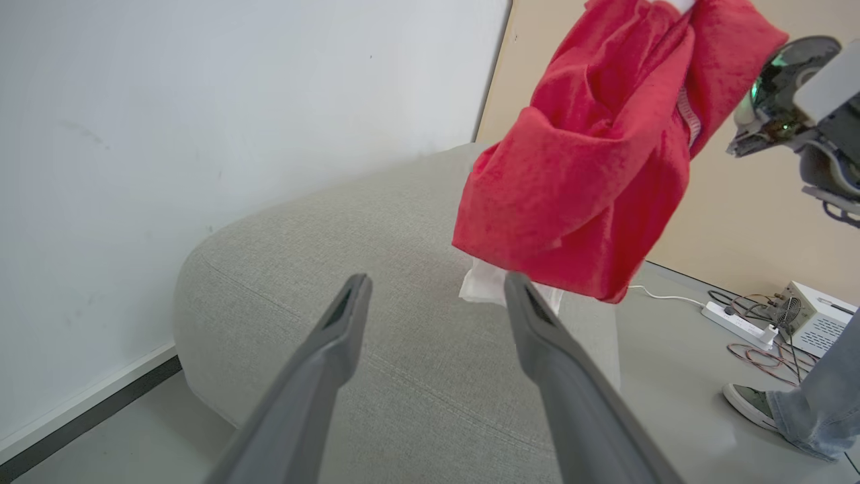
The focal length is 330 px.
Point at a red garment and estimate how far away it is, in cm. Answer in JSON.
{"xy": [574, 189], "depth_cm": 18.6}
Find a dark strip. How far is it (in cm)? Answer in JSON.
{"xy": [130, 394], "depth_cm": 52.1}
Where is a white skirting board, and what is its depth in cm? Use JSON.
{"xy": [84, 400], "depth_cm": 45.2}
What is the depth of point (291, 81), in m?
0.579
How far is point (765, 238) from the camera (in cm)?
123.3
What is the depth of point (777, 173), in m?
1.146
